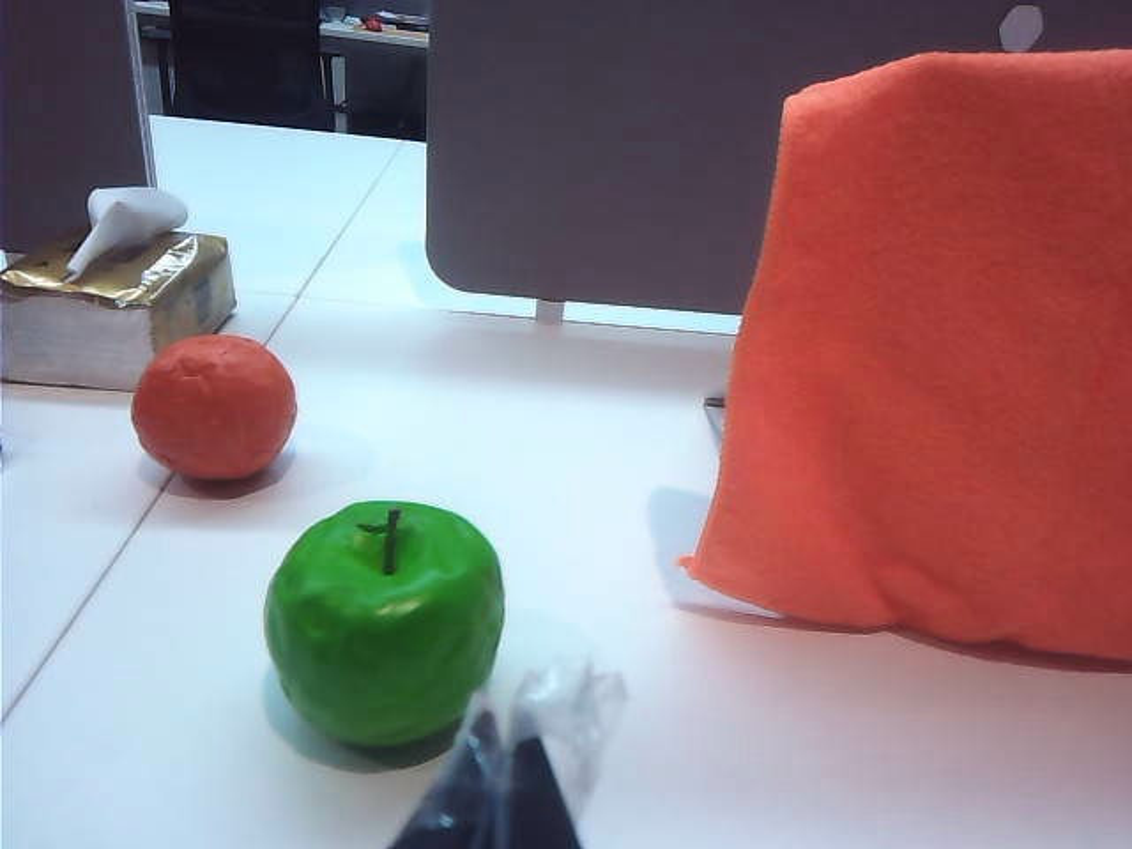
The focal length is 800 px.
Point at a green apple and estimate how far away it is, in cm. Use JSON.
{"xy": [384, 621], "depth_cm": 24.6}
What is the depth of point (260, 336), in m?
0.57
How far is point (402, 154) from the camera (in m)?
1.20
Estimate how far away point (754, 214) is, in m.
0.62
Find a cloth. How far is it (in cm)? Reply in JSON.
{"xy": [936, 354], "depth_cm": 31.0}
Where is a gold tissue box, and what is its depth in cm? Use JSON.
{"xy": [117, 301], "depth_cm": 45.7}
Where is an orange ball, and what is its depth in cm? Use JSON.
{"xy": [213, 405], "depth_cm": 37.2}
